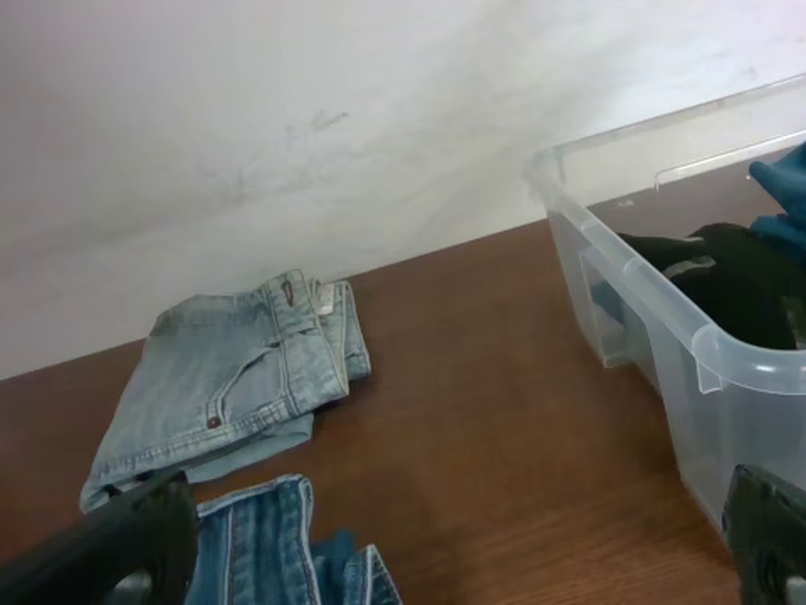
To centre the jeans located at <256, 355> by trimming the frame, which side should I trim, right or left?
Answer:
right
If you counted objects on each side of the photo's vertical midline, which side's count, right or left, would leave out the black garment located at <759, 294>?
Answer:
left
